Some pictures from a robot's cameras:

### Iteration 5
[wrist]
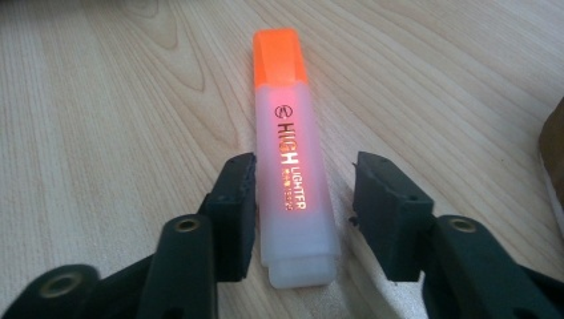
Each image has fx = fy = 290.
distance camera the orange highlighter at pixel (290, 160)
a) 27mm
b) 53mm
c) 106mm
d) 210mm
c) 106mm
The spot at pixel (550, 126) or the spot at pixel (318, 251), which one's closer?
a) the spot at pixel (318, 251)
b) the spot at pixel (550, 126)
a) the spot at pixel (318, 251)
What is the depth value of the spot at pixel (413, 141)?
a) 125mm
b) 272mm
a) 125mm

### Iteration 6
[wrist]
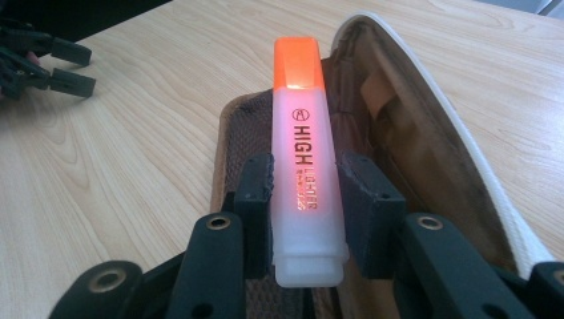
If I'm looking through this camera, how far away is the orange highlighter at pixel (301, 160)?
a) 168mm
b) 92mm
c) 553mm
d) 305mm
b) 92mm
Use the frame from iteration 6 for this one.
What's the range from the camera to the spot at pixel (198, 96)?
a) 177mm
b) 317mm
b) 317mm
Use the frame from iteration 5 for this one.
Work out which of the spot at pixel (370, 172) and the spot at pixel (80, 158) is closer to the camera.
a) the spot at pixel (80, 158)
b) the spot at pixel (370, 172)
b) the spot at pixel (370, 172)
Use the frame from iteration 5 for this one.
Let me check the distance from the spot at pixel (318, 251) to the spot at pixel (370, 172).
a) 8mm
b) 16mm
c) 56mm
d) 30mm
d) 30mm
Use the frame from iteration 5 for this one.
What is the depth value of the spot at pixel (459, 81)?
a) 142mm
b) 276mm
a) 142mm
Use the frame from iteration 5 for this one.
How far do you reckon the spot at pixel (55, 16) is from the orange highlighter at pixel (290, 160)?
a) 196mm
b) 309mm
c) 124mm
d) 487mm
a) 196mm
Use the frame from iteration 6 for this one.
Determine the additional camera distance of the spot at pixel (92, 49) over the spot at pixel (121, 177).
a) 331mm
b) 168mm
b) 168mm
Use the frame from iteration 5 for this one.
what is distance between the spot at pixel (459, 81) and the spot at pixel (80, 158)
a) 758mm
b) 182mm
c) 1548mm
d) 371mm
b) 182mm
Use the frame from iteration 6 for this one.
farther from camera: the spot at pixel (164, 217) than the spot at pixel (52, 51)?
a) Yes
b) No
b) No
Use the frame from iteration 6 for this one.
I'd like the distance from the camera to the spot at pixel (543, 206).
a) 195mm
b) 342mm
a) 195mm
